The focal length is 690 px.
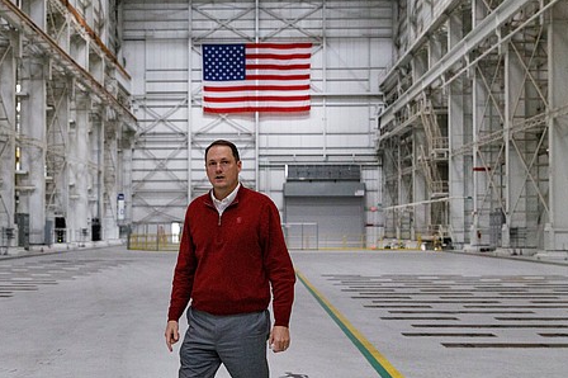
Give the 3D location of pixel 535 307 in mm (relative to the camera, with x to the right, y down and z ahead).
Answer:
(4183, 1984, 11761)

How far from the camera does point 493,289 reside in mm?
14946

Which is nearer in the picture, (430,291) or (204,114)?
(430,291)

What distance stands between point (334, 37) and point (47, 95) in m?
24.5

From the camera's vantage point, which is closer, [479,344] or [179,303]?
[179,303]

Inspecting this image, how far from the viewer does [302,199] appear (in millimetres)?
51639

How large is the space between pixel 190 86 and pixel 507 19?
2867 centimetres

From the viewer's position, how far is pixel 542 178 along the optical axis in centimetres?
3065

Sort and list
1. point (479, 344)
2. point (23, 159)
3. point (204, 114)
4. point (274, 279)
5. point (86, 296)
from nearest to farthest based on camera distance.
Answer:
point (274, 279) < point (479, 344) < point (86, 296) < point (23, 159) < point (204, 114)

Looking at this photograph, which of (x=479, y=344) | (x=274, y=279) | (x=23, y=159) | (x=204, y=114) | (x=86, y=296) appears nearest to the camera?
(x=274, y=279)

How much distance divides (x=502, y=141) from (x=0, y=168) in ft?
71.8

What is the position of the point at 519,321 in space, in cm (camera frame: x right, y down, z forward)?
(336, 190, 1008)

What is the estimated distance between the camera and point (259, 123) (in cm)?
5174

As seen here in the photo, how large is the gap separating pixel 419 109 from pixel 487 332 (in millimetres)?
33443

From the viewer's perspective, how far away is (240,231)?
338 centimetres

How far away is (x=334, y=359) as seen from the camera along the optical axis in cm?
709

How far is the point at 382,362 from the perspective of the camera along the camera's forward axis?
22.9ft

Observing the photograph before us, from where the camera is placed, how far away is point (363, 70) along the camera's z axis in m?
53.1

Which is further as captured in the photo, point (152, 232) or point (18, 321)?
point (152, 232)

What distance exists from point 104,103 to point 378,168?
843 inches

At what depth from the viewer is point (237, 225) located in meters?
3.39

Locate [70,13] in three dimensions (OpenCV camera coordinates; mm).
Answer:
(-11809, -9696, 37683)

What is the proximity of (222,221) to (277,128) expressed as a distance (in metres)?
48.9
